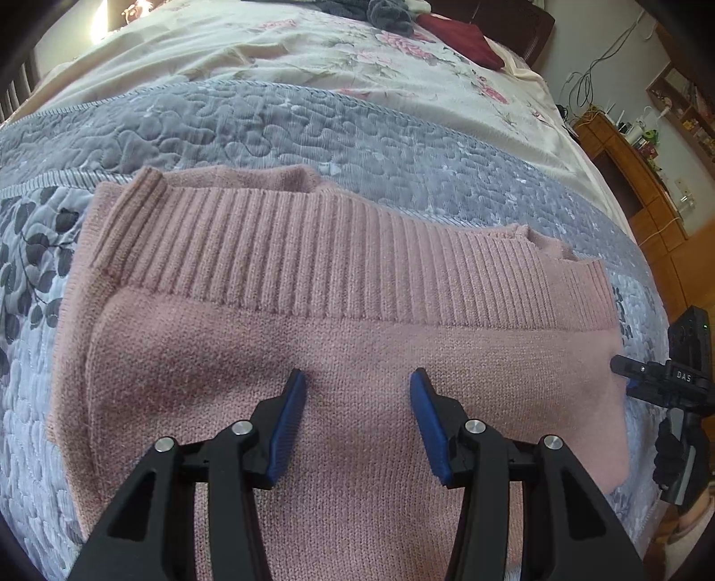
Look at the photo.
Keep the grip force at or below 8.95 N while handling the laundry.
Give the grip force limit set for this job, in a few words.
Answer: 8.95 N
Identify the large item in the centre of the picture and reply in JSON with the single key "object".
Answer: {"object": "pink knit sweater"}
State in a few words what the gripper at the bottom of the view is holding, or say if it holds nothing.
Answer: Nothing, its jaws are open
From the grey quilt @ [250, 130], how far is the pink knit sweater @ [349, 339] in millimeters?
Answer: Roughly 195 millimeters.
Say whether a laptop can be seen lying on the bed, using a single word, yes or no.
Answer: No
